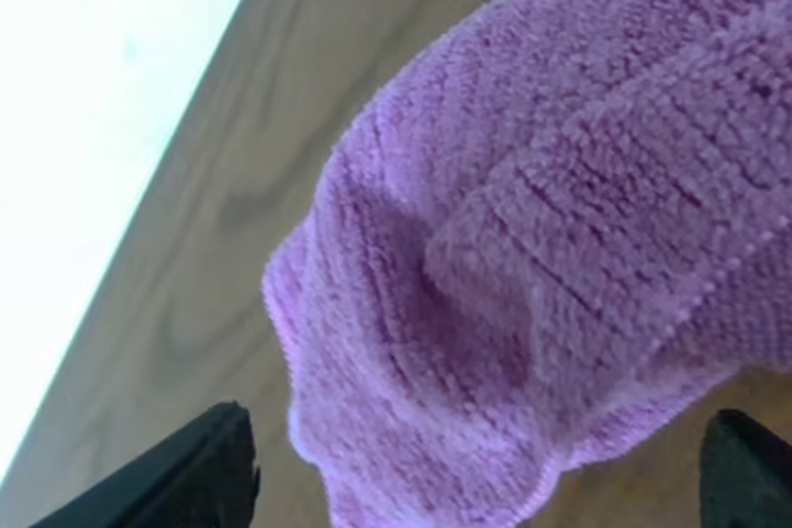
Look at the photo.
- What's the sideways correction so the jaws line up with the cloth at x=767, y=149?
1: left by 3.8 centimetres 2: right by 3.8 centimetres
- 2: right by 3.8 centimetres
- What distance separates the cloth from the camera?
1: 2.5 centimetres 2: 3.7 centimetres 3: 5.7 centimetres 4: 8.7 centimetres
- 4: 8.7 centimetres
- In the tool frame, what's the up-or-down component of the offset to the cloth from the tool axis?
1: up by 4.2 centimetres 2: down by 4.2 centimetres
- 1: up by 4.2 centimetres
